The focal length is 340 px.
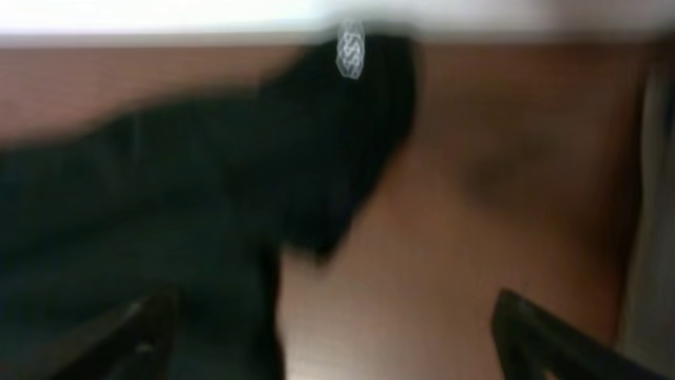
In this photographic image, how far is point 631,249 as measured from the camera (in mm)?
162

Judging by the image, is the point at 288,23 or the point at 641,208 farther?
the point at 288,23

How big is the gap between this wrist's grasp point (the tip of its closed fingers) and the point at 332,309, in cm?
10.3

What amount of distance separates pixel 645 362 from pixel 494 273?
0.062 metres

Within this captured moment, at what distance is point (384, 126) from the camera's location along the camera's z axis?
0.655ft

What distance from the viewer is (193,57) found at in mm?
240

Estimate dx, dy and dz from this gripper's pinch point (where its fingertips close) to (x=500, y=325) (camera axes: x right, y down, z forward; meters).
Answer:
(0.044, 0.002, -0.004)

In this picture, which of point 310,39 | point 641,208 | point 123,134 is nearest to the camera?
point 641,208

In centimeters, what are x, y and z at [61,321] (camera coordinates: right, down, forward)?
(-18.9, 9.2, 23.5)

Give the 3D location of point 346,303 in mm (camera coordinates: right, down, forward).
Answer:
(7, 64, 191)

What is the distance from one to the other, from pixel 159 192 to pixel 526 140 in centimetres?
22.8

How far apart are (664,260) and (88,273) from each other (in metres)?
0.317

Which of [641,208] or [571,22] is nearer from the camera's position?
[641,208]

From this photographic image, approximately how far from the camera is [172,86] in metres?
0.241

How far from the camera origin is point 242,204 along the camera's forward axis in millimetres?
215

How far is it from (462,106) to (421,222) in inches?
2.72

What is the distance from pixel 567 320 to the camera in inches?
6.48

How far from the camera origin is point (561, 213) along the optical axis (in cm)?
17.2

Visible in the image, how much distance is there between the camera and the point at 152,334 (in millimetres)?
82

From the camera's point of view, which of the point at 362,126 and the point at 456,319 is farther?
the point at 362,126

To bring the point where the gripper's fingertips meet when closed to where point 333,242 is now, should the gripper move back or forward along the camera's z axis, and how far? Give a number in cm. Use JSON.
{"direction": "forward", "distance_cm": 10.3}

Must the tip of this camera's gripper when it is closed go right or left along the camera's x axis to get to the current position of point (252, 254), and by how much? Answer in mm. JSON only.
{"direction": "left", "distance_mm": 50}

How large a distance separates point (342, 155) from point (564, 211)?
120 mm

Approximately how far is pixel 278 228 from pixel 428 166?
3.73 inches

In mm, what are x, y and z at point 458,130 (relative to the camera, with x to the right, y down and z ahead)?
(69, -32, 190)

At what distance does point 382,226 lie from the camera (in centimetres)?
19.2

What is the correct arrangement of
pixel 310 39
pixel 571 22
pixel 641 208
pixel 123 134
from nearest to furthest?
pixel 641 208 → pixel 571 22 → pixel 310 39 → pixel 123 134
